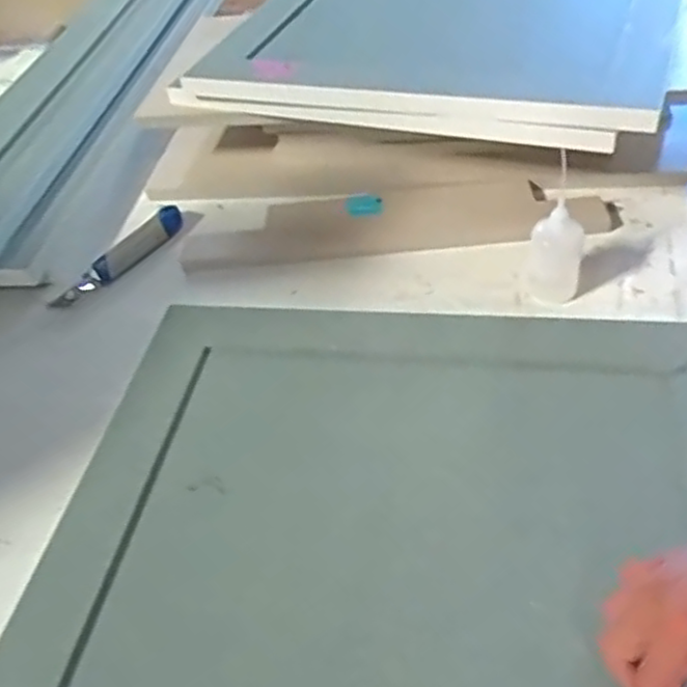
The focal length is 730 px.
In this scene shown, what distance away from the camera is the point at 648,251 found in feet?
2.629

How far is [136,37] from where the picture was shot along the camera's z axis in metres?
1.264

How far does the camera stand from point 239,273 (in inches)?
32.64

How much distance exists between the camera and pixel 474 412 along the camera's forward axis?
62.5cm

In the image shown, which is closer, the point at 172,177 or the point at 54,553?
the point at 54,553

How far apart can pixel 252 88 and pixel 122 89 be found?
0.362m

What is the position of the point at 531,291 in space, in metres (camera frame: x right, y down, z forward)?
(0.196, -0.055, 0.760)

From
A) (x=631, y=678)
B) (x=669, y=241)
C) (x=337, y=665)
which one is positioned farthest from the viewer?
(x=669, y=241)

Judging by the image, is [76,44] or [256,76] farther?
[76,44]

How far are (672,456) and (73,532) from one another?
48.4cm

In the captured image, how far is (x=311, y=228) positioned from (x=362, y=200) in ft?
0.251

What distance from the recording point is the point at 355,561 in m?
0.553

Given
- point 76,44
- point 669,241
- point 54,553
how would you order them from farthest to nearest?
point 76,44, point 669,241, point 54,553

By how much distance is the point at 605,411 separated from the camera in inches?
24.24

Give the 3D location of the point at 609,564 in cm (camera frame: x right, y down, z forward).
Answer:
(19.3, 16.0, 52.9)

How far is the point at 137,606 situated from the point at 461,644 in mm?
233

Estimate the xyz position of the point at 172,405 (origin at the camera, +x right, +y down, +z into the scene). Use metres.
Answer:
(-0.158, 0.057, 0.675)

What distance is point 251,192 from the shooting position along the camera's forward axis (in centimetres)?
97.7

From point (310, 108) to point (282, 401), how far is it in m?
0.364

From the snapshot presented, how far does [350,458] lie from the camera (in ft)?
1.984

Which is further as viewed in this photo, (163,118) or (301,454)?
(163,118)

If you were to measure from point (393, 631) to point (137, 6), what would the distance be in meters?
1.272

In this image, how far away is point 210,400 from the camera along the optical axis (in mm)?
668
